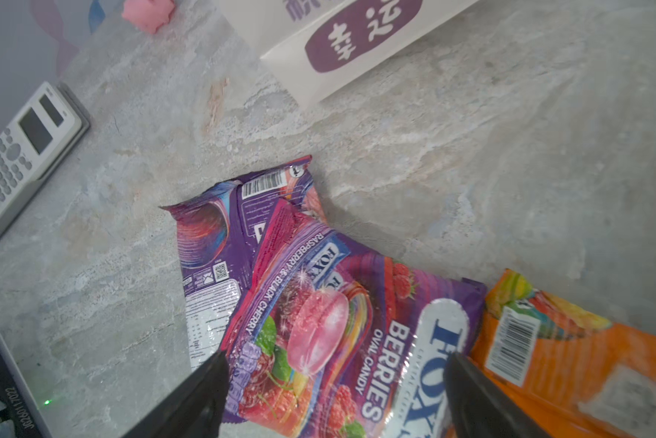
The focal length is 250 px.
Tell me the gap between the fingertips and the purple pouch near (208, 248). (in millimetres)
143
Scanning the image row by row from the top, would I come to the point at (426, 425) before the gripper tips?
no
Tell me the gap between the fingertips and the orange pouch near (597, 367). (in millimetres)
142
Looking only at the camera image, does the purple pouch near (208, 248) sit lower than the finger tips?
no
